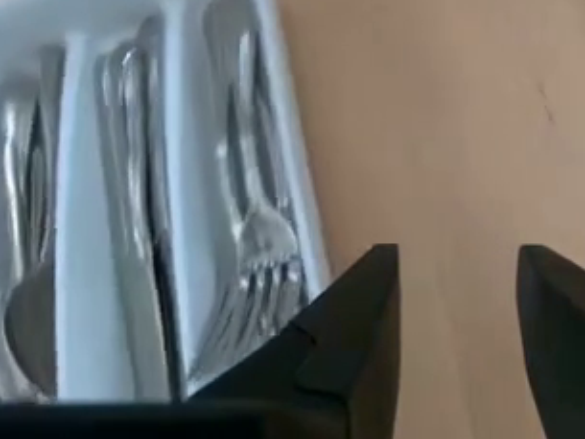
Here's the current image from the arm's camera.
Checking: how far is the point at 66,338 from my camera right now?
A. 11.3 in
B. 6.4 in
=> A. 11.3 in
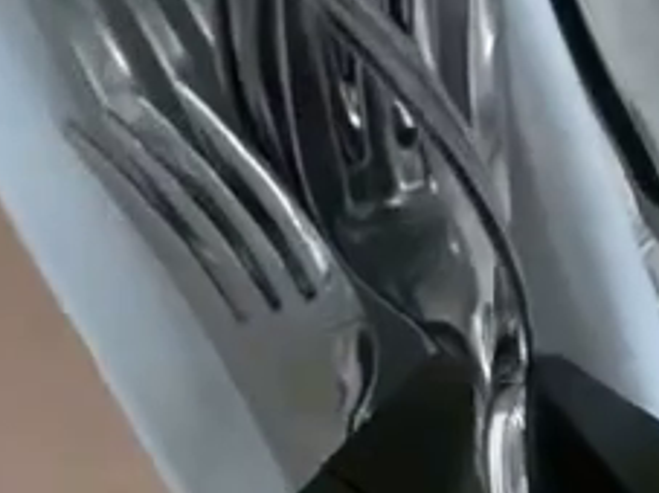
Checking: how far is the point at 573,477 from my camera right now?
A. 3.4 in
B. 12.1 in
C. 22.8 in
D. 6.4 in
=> A. 3.4 in
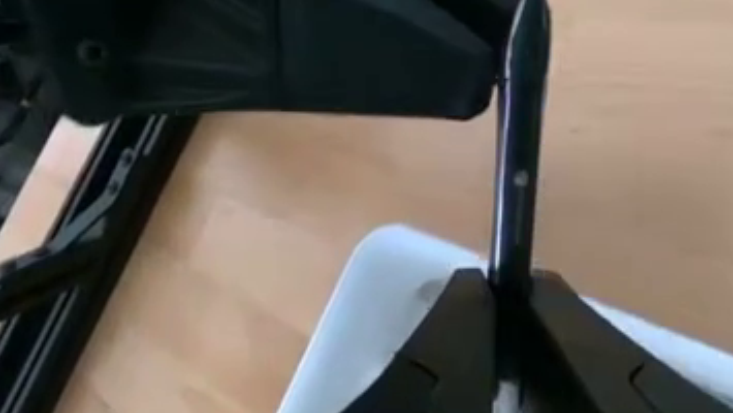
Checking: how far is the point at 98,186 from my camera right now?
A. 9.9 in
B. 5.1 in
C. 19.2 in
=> C. 19.2 in
